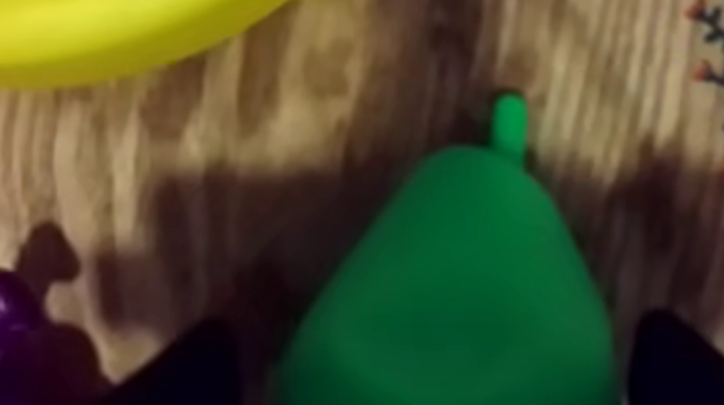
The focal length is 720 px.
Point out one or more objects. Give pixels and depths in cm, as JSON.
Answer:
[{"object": "pear", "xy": [460, 291], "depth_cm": 10.8}]

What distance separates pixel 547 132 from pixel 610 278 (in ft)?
0.117

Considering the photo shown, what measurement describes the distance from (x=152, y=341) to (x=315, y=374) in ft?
0.221

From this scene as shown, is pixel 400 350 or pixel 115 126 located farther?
pixel 115 126

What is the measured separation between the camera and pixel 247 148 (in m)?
0.153

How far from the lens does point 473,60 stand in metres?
0.144

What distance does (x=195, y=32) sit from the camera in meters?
0.127

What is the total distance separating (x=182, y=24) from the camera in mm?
123

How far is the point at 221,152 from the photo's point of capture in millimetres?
153

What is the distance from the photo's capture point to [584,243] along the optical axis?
15.0 cm

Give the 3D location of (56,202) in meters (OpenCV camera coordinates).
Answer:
(-0.072, 0.000, 0.158)

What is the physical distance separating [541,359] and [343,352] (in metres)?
0.030

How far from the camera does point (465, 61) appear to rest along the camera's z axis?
0.145 m

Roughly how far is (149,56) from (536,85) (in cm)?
7.7

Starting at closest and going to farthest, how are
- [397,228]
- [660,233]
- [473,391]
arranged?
1. [473,391]
2. [397,228]
3. [660,233]

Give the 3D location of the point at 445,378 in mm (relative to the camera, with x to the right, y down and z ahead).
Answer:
(12, 26, 102)

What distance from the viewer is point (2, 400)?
0.134 m

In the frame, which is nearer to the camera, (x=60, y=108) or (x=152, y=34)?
(x=152, y=34)
